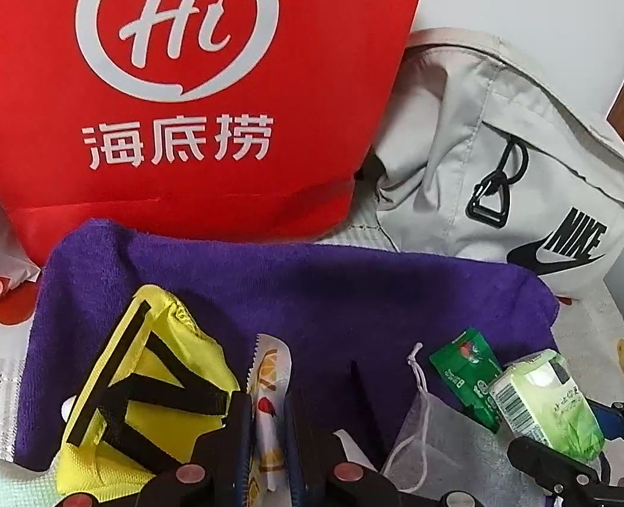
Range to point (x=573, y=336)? 29.3 centimetres
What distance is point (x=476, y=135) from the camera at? 22.1 centimetres
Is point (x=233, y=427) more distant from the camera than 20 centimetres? no
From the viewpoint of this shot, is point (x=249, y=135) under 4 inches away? no
